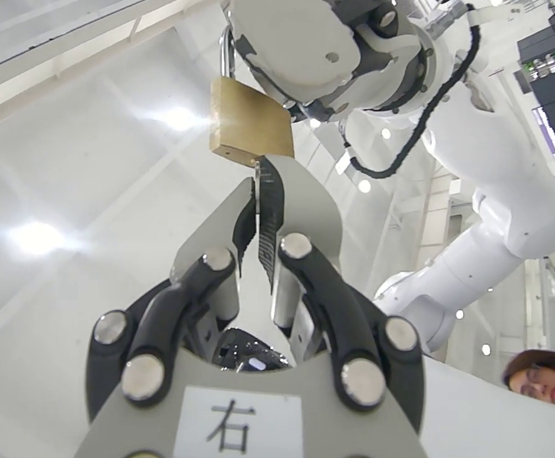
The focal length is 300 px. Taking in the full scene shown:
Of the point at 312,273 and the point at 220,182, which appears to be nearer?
the point at 312,273

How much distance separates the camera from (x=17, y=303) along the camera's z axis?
81.50 inches

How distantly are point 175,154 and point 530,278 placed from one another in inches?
223.95

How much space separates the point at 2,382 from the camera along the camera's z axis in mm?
1960

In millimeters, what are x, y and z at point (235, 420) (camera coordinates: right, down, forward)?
(-8, 37, 62)

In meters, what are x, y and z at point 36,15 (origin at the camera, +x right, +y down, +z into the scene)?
(-2.308, -2.025, 2.266)

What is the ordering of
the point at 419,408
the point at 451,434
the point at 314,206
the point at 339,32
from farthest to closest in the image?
1. the point at 451,434
2. the point at 339,32
3. the point at 314,206
4. the point at 419,408

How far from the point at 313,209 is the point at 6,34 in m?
3.620

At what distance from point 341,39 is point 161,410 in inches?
5.89

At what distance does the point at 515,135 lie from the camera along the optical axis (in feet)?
1.089

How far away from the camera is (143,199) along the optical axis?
286.4cm

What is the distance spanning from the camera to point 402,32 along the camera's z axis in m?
0.167

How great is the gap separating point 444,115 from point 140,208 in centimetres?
292.8

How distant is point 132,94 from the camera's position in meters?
2.912

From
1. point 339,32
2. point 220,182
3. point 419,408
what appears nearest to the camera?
point 419,408

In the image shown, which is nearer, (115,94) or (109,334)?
(109,334)

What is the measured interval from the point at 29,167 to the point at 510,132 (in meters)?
3.059

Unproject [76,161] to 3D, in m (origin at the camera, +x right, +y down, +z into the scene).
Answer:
(-1.817, -0.594, 2.486)

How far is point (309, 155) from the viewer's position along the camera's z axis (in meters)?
4.151

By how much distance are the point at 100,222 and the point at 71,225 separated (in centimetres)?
23.6

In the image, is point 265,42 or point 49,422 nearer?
point 265,42

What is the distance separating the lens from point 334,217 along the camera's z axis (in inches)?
4.25

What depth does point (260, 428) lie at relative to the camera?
0.061m
